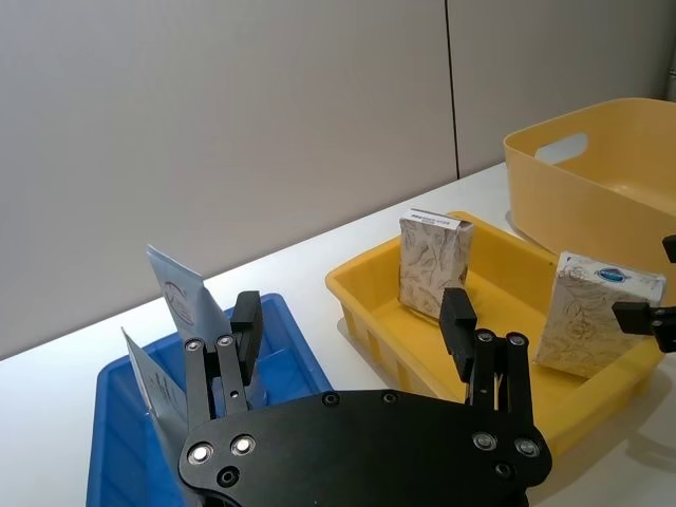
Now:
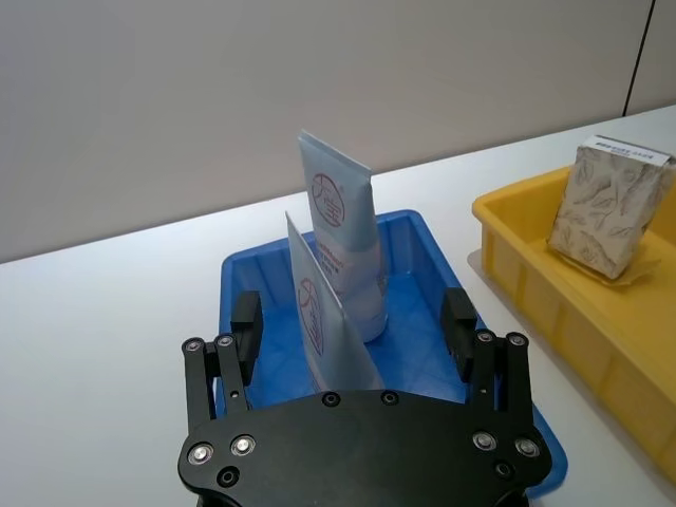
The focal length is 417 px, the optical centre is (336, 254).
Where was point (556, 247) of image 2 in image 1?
[405, 303]
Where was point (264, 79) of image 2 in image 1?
[127, 191]
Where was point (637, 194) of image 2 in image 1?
[446, 253]
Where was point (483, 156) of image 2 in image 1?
[349, 227]
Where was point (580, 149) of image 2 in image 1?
[401, 221]
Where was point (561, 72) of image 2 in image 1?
[398, 150]
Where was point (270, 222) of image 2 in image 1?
[155, 320]
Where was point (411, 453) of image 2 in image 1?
on the gripper
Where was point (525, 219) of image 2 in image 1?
[376, 283]
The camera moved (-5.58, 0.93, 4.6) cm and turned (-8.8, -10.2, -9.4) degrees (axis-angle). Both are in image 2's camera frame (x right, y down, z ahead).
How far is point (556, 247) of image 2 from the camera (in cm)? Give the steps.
Match in image 1: (405, 303)
Lens distortion: small
Corrected for the turn = (405, 303) rotated by (8.8, 10.2, 9.4) degrees = (479, 257)
Shift in x = 479 - 556 = -77 px
Pixels from centre = 479 - 336 = 143 px
Depth = (focal length · move right - pixels from centre · move ahead) / shift = (417 · (-5.58) - 143 · 4.6) / (-77) = (-2326.86 - 657.8) / (-77) = -2984.66 / (-77) = 38.8 cm
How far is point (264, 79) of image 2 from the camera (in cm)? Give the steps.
Match in image 1: (127, 191)
Lens distortion: small
Corrected for the turn = (127, 191) rotated by (8.8, 10.2, 9.4) degrees = (224, 103)
Shift in x = 224 - 264 = -40 px
Pixels from centre = 224 - 336 = -112 px
Depth = (focal length · move right - pixels from centre · move ahead) / shift = (417 · (-5.58) - (-112) · 4.6) / (-40) = (-2326.86 - (-515.2)) / (-40) = -1811.66 / (-40) = 45.3 cm
